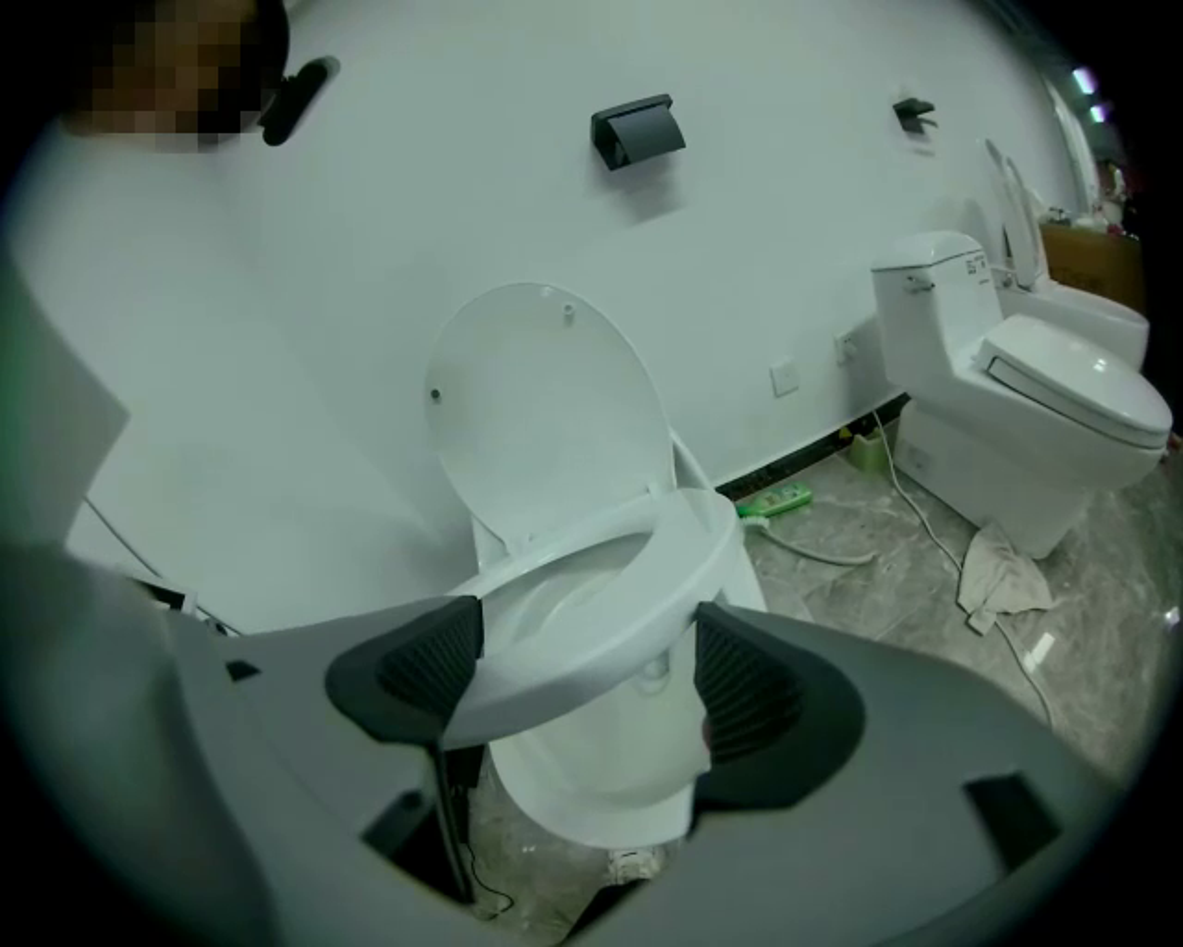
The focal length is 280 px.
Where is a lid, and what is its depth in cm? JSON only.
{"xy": [548, 426], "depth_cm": 42.3}
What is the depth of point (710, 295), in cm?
59.0
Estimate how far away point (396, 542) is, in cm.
79.5
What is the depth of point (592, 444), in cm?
42.5
